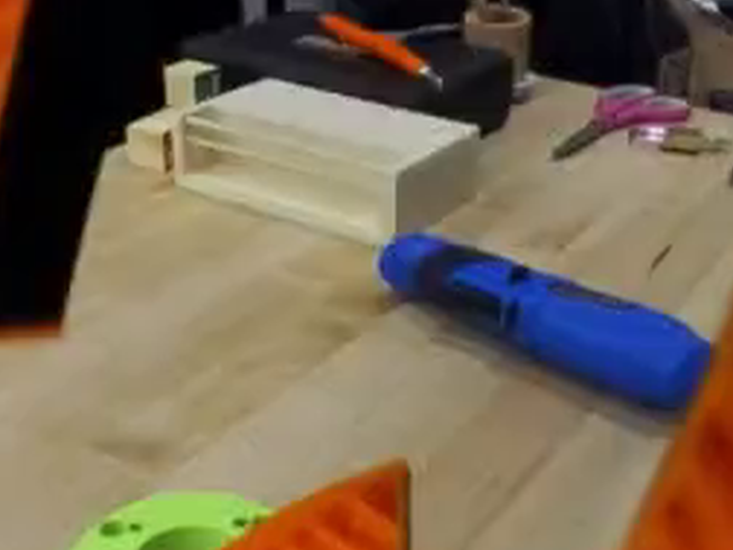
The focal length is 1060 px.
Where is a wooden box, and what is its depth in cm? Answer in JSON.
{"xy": [321, 158], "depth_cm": 69.4}
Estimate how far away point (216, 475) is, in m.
0.471
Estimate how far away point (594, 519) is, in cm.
45.7
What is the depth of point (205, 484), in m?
0.465
